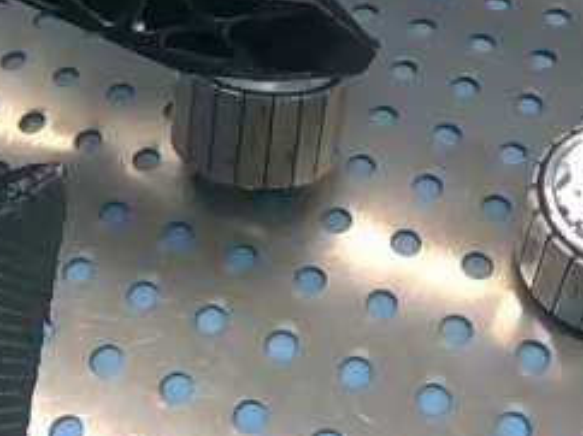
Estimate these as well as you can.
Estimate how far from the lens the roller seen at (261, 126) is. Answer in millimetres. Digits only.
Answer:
193
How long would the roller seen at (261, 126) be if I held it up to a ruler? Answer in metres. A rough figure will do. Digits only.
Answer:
0.04
